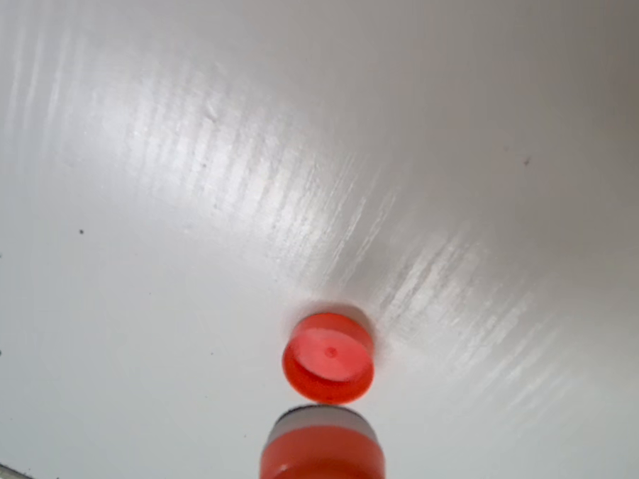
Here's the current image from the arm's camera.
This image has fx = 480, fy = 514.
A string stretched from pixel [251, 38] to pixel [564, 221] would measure 8.5 centimeters.
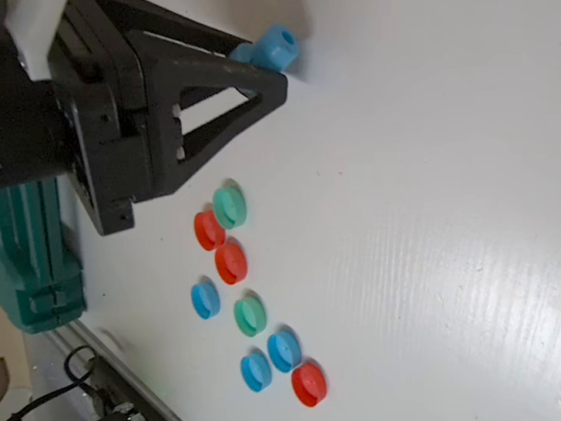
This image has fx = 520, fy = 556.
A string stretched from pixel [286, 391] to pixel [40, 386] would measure 52.4 centimeters.
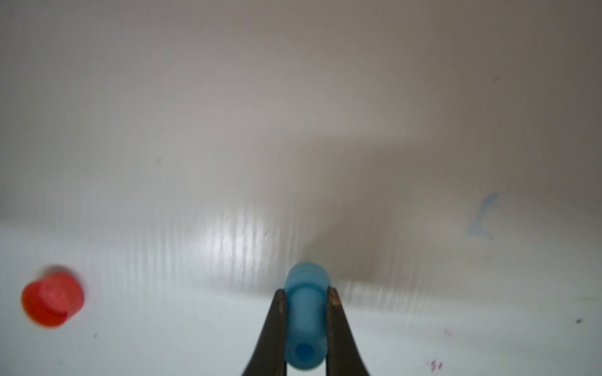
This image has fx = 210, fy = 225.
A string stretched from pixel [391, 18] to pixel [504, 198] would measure 10.1 centimeters.
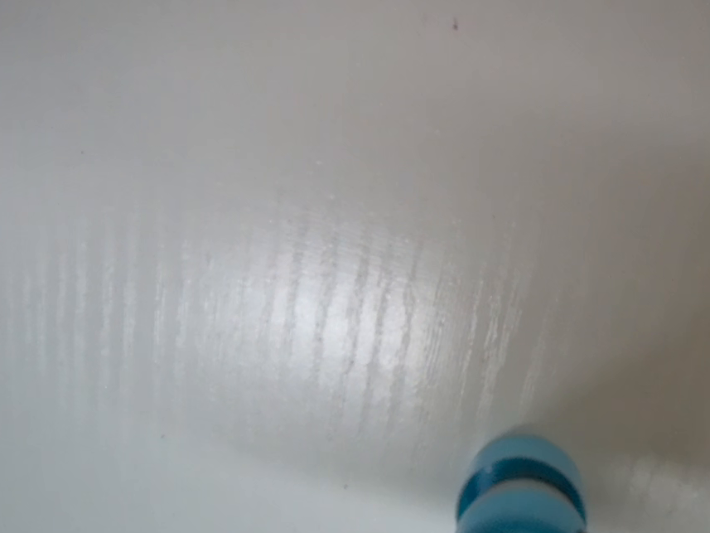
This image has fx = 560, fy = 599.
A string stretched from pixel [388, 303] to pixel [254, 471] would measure 4.8 centimeters.
